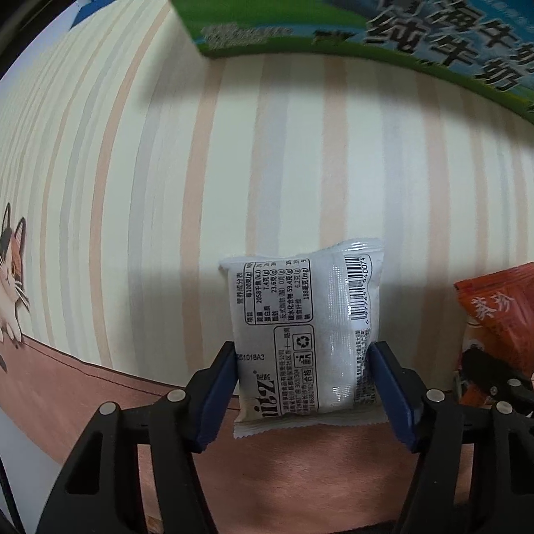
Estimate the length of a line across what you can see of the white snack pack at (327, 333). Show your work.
Physical size ≈ 6.6 cm
Endpoints: (235, 342), (378, 329)
Size in pixels = √((378 − 235)² + (342 − 329)²) = 144 px
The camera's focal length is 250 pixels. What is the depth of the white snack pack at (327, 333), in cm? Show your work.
Distance = focal length × physical size / size in pixels = 250 × 6.6 / 144 = 11.5 cm
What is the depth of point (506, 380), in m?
0.087
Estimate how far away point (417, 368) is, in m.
0.131
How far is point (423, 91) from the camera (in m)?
0.111
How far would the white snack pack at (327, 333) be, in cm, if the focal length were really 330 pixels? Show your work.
Distance = focal length × physical size / size in pixels = 330 × 6.6 / 144 = 15.1 cm
